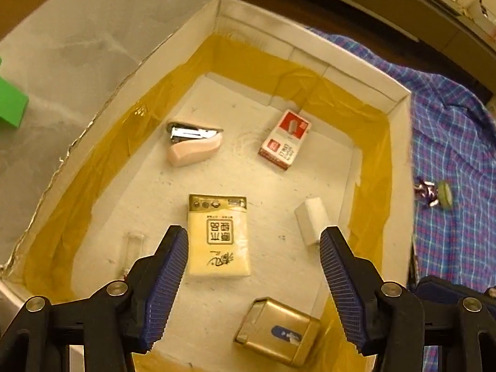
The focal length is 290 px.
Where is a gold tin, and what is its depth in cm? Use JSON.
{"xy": [279, 335], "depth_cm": 19.4}
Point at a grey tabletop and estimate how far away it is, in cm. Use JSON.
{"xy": [77, 33], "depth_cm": 35.4}
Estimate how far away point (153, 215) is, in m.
0.263
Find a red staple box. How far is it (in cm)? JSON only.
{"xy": [284, 139], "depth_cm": 32.6}
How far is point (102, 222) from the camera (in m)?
0.238
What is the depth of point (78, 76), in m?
0.319
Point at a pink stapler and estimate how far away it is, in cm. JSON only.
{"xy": [192, 144], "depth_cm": 28.3}
